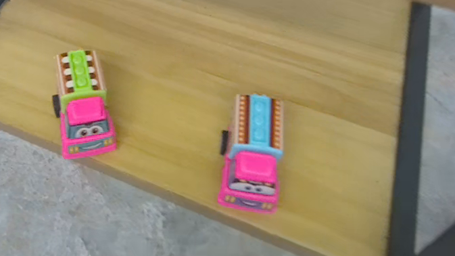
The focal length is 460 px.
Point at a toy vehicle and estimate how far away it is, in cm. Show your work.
Pixel: (247, 192)
Edge pixels: (220, 150), (281, 155)
Size in the image = sqrt((281 - 220)**2 + (155 - 150)**2) = 61 px
Physical size ~ 3.1 cm
Distance from the camera = focal length * physical size / size in the image = 460 * 3.1 / 61 = 23.4 cm
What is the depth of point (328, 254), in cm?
22.4
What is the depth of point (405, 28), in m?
0.30
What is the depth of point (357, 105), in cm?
27.1
